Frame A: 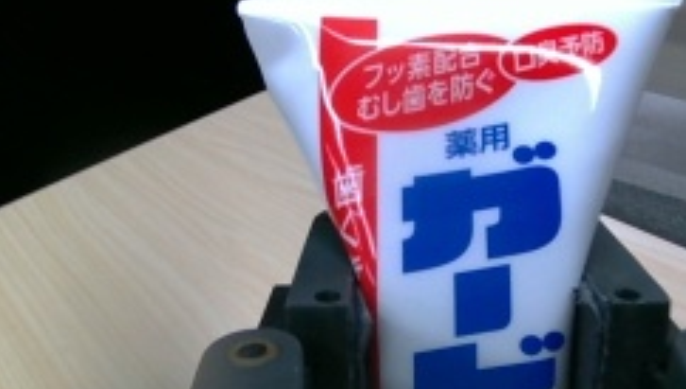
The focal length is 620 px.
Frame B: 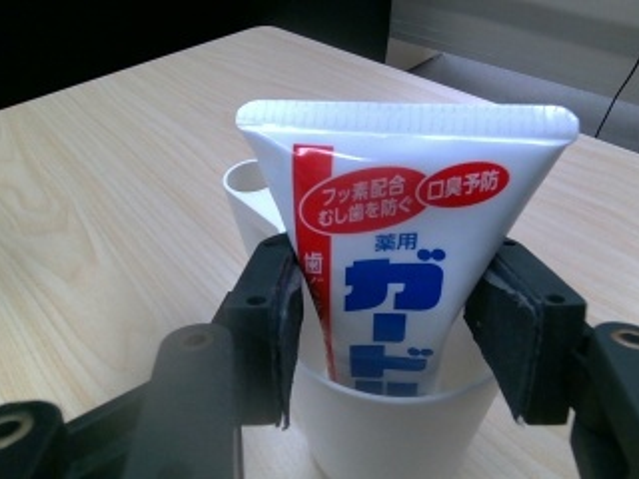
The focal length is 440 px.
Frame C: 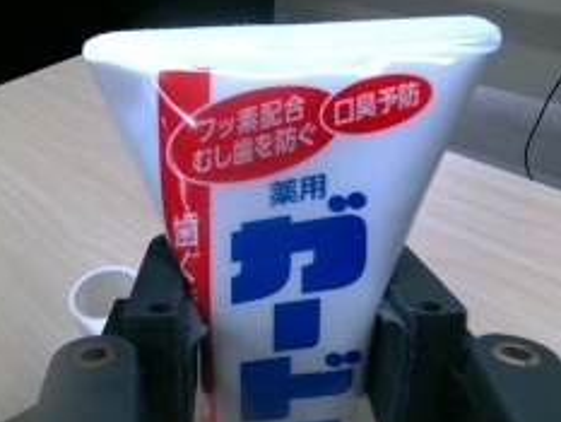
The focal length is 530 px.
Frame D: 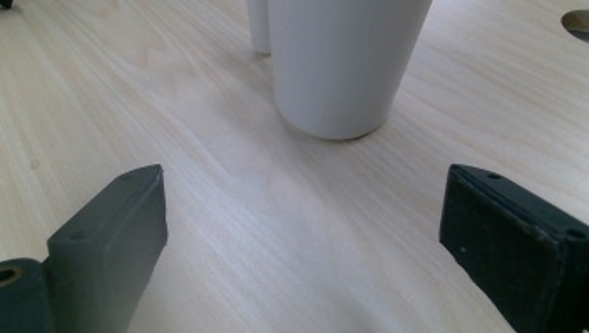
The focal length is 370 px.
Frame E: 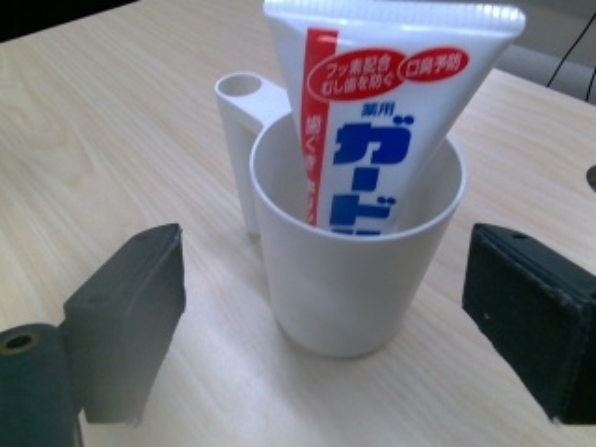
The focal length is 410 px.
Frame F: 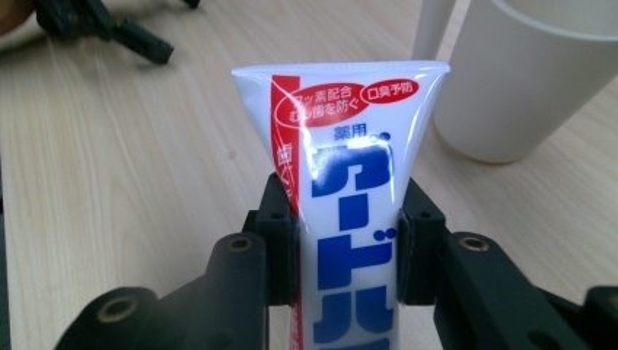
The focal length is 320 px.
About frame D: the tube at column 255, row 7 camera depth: 21.8 centimetres
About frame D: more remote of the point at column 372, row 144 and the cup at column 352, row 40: the point at column 372, row 144
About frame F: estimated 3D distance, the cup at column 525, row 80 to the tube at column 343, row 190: 11.8 centimetres
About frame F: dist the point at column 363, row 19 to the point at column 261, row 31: 9.3 centimetres
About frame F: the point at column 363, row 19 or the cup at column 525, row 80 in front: the cup at column 525, row 80
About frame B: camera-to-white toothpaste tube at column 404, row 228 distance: 7.4 centimetres
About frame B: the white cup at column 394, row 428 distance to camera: 10.4 centimetres
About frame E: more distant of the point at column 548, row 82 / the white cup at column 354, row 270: the point at column 548, row 82
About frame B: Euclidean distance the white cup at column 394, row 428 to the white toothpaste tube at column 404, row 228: 5.7 centimetres
